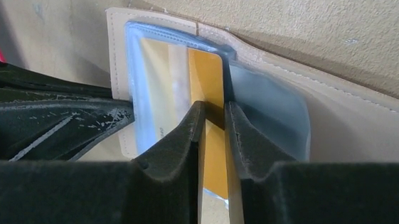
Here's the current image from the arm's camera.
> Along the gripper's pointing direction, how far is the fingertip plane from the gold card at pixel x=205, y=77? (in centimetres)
0.8 centimetres
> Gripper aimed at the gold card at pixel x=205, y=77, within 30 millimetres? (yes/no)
yes
